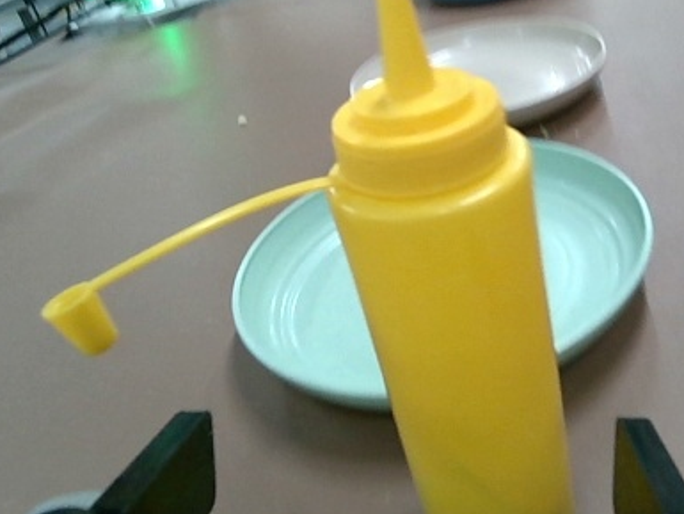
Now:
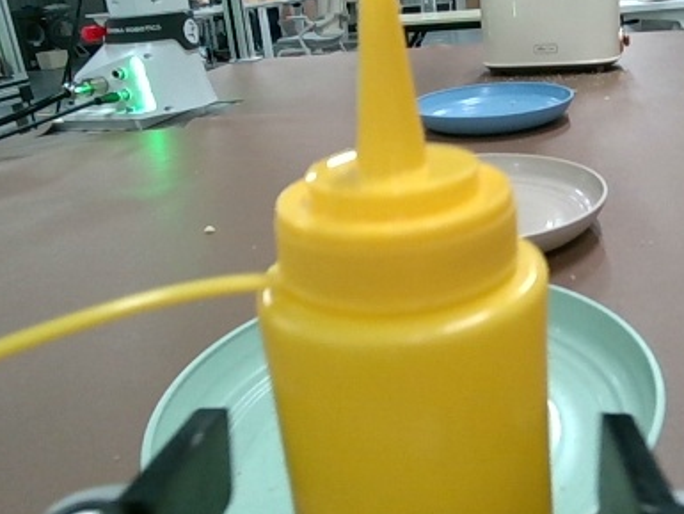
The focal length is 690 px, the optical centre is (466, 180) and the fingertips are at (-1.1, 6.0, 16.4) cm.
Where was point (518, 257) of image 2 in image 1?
[508, 147]
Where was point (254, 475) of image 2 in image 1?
[326, 318]
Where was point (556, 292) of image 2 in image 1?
[561, 150]
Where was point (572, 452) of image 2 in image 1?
[580, 279]
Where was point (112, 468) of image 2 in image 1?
[209, 330]
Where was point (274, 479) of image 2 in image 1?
[343, 318]
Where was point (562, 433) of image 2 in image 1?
[570, 265]
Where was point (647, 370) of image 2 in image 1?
[638, 212]
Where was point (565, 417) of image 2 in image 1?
[572, 252]
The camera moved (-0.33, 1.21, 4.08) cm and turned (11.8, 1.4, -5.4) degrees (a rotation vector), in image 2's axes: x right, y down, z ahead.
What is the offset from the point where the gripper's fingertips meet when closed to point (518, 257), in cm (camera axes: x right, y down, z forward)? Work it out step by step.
In image 1: (508, 147)
Lens distortion: small
With the camera's turn undone = (508, 147) rotated by (-11.8, -1.4, 5.4) degrees = (488, 293)
Disparity in y = 293 - 257 = 36 px
Pixels from centre = 293 - 180 = 113 px
Depth = (focal length * move down - pixels from centre * move ahead) / disparity = (690 * 1.21 - 113 * 4.08) / 36 = (834.9 - 461.04) / 36 = 373.86 / 36 = 10.4 cm
Right of the camera = (x - centre x) * depth / focal length = (518 - 466) * 10.4 / 690 = 0.8 cm
Down from the camera = (y - centre y) * depth / focal length = (257 - 180) * 10.4 / 690 = 1.2 cm
From the fingertips = (right, down, depth) - fingertips = (0.8, 1.2, 10.4) - (-1.1, 6.0, 16.4) = (1.9, -4.8, -6.0) cm
Would closing now pinch that exact spot? no
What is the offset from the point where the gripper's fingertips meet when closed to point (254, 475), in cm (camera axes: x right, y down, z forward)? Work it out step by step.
In image 1: (326, 318)
Lens distortion: small, but there's too little parallax to triangulate reliably
Estimated depth ≈ 25.7 cm
Right of the camera ≈ -8.0 cm
Down from the camera ≈ 11.1 cm
From the fingertips = (right, down, depth) - fingertips = (-8.0, 11.1, 25.7) - (-1.1, 6.0, 16.4) = (-6.9, 5.1, 9.3) cm
Would closing now pinch that exact spot? no
